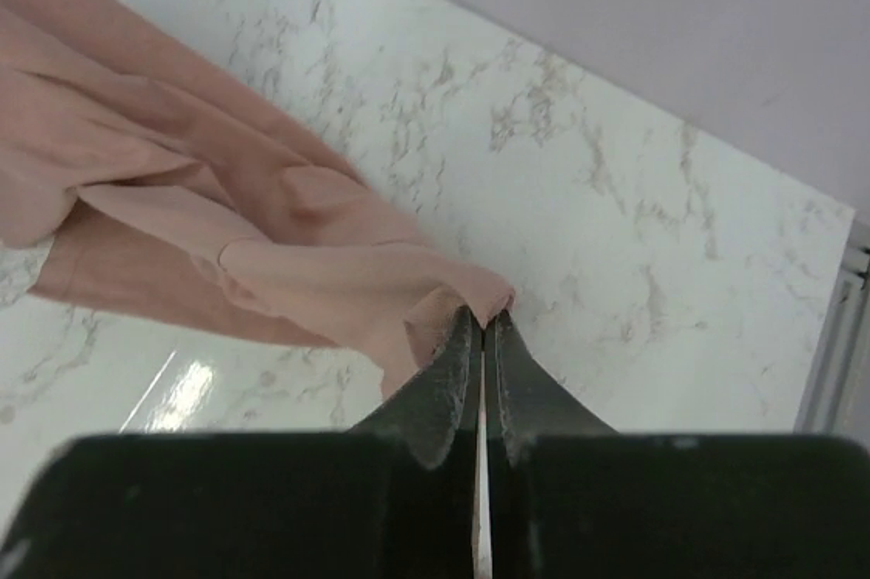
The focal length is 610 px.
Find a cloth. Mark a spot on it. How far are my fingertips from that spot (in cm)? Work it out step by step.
Where the fingertips would meet: pixel (484, 321), depth ≈ 14.9 cm
Cloth: pixel (197, 211), depth ≈ 40.6 cm
Forward = object depth - fingertip depth = 40.6 - 14.9 = 25.7 cm
Right of the fingertips ≈ -19.7 cm
Down from the fingertips ≈ -3.8 cm
Total distance = √(forward² + right² + down²) = √(25.7² + (-19.7)² + (-3.8)²) = 32.6 cm
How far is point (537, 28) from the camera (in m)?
0.628
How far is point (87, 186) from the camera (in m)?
0.426
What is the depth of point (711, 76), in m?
0.573
